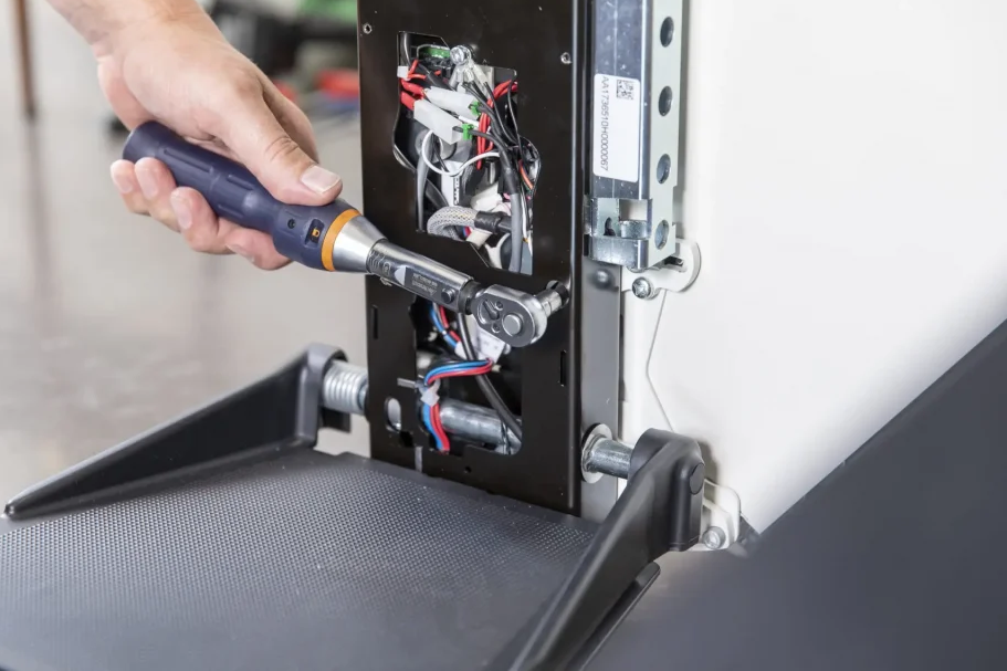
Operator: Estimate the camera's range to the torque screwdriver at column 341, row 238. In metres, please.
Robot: 1.209 metres
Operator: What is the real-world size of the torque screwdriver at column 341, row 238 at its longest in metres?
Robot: 0.280 metres
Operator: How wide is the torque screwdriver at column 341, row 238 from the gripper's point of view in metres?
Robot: 0.039 metres
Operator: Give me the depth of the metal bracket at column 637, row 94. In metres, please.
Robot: 1.109 metres
